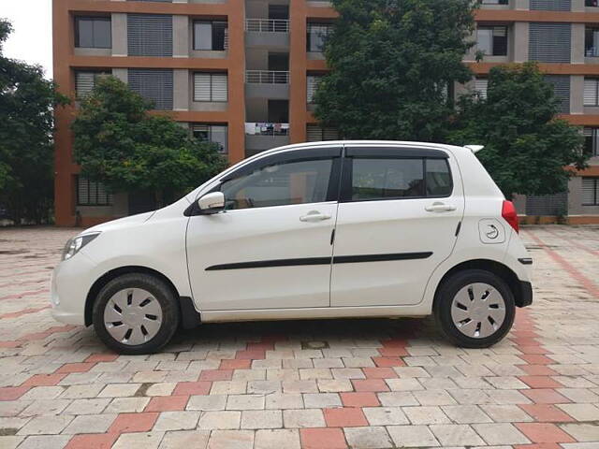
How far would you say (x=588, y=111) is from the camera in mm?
28812

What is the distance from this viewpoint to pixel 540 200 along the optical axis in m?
28.7

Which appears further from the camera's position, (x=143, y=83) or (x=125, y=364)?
(x=143, y=83)

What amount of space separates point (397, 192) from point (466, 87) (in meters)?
25.5

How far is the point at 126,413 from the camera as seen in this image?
127 inches

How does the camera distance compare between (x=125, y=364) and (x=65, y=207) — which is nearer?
(x=125, y=364)

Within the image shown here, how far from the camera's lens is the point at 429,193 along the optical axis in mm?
4555

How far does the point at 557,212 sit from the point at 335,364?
28.8m

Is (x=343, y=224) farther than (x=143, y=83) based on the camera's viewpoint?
No

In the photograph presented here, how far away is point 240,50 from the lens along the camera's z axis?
1053 inches

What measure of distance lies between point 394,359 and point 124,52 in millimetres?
26699

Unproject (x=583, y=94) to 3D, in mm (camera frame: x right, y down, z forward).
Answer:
(16813, -7728, 28594)

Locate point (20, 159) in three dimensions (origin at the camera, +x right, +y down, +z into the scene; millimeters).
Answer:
(-14051, -3272, 24297)

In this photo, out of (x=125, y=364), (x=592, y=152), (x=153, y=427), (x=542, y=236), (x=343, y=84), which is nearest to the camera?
(x=153, y=427)

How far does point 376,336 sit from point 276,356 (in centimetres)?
119

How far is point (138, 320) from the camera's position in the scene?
14.1ft

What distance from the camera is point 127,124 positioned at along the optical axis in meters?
23.4

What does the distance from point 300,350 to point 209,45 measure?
26171 millimetres

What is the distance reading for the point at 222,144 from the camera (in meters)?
27.3

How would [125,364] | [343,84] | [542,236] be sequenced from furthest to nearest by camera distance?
[343,84] → [542,236] → [125,364]

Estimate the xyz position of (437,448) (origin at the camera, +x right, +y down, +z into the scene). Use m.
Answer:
(0.80, 1.29, 2.78)

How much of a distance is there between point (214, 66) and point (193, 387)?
84.1 feet

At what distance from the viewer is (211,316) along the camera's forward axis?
438cm
